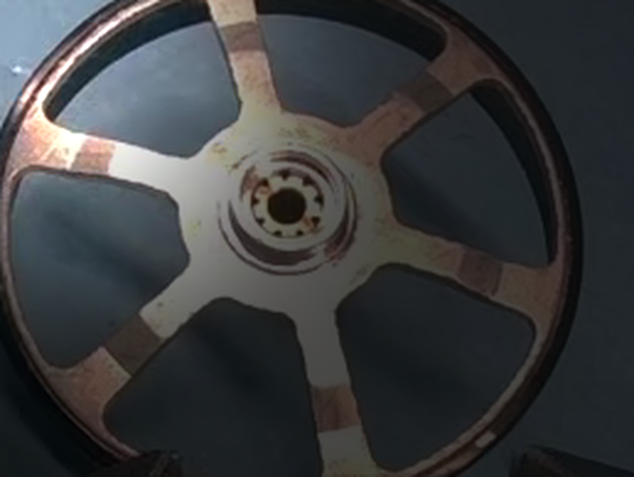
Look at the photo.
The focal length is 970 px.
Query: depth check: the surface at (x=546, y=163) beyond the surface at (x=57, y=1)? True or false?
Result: False
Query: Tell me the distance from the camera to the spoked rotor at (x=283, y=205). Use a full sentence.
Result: By my estimate, the spoked rotor at (x=283, y=205) is 0.145m from the camera.
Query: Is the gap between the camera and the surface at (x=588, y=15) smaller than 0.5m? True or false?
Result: True
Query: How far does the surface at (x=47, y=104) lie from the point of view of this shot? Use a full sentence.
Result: The surface at (x=47, y=104) lies at roughly 0.150m from the camera.
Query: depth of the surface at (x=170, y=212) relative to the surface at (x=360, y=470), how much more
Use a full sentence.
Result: Behind the surface at (x=360, y=470), at a greater camera distance, sits the surface at (x=170, y=212), by 0.042m.
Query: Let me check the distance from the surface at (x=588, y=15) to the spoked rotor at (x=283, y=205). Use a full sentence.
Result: The spoked rotor at (x=283, y=205) lies at a distance from the surface at (x=588, y=15) of about 0.138m.
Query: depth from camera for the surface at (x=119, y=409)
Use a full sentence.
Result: From the lens, the surface at (x=119, y=409) is about 0.152m away.
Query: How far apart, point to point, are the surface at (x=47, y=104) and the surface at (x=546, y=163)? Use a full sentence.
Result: From the surface at (x=47, y=104) to the surface at (x=546, y=163) it is 0.075m.
